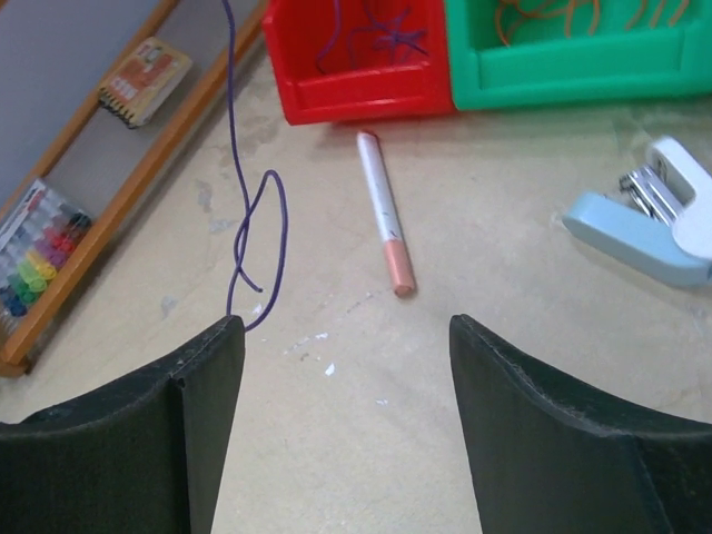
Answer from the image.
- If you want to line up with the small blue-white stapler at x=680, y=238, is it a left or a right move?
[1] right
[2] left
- [1] right
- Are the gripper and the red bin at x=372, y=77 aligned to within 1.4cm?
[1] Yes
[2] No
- [2] No
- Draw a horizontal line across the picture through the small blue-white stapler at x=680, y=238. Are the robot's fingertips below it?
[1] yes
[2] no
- [1] yes
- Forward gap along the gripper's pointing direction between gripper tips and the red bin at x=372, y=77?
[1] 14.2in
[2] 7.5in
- [2] 7.5in
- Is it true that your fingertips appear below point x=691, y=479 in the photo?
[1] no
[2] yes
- [1] no
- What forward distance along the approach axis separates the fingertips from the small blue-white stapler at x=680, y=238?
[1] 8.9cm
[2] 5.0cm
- [2] 5.0cm
